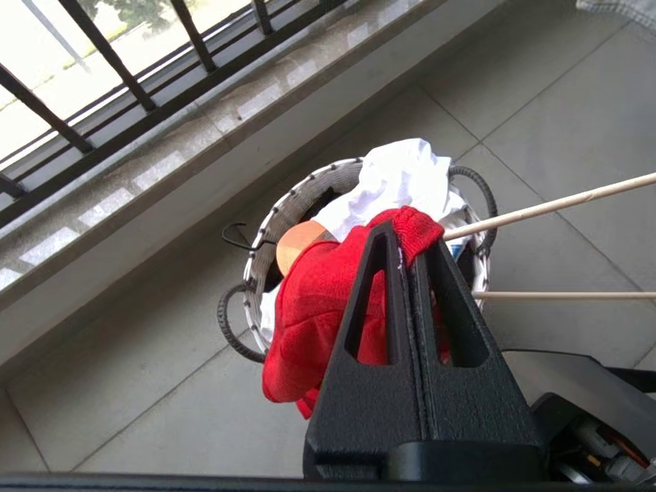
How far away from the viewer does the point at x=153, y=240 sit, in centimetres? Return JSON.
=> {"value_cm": 96.4}
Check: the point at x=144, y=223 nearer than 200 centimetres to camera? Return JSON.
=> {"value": true}
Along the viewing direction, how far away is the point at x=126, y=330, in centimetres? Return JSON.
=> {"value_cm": 103.7}
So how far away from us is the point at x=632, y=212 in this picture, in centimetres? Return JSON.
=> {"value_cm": 100.2}
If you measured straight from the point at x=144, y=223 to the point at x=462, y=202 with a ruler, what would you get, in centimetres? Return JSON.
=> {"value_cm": 61.0}
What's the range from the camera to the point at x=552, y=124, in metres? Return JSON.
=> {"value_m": 1.098}
